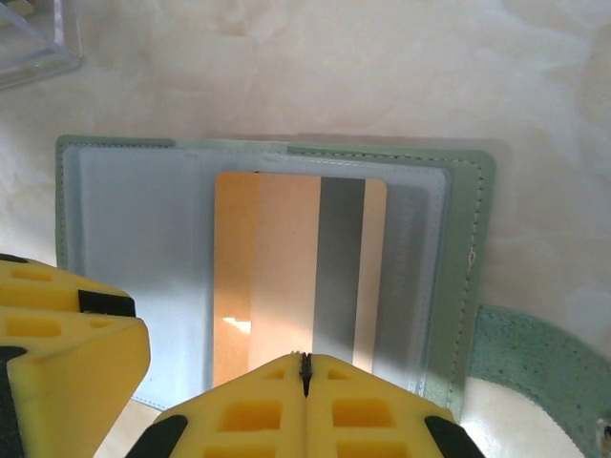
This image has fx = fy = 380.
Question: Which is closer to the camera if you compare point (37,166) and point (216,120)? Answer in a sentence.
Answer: That's point (216,120).

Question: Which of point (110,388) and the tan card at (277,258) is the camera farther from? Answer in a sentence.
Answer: The tan card at (277,258) is the more distant one.

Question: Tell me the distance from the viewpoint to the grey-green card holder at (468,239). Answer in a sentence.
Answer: It's 3.9 inches away.

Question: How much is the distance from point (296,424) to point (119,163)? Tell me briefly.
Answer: About 4.7 inches apart.

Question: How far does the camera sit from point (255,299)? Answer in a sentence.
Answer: It's about 4.7 inches away.

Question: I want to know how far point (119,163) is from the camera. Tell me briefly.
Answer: 5.5 inches.

